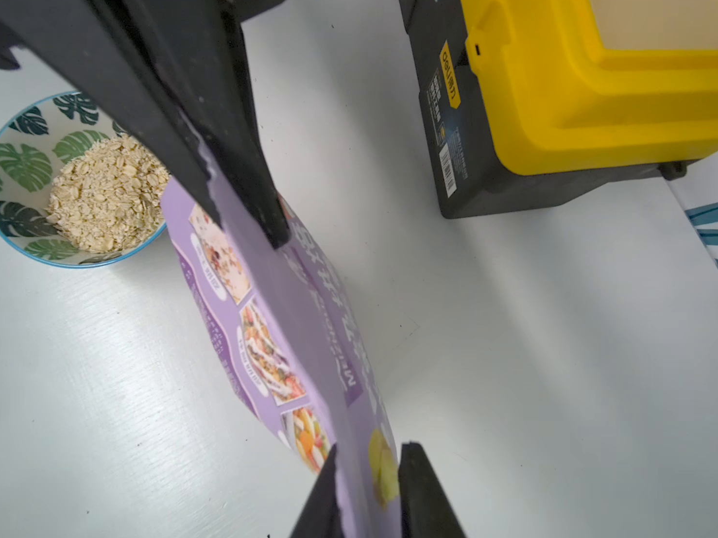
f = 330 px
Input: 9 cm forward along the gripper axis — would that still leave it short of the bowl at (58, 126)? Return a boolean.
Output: True
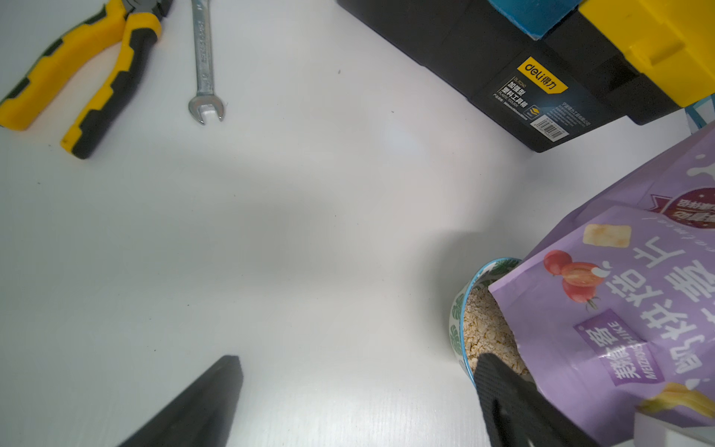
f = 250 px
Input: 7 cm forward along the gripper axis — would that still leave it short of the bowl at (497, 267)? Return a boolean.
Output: True
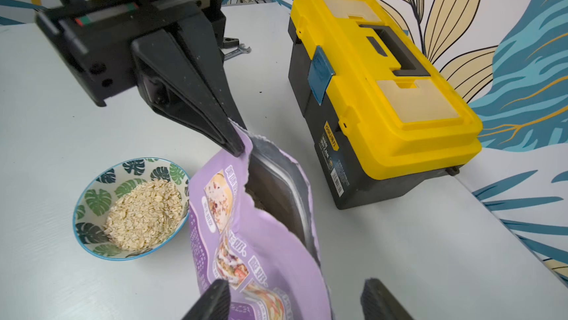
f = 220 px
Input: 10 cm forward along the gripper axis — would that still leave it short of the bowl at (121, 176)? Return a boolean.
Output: True
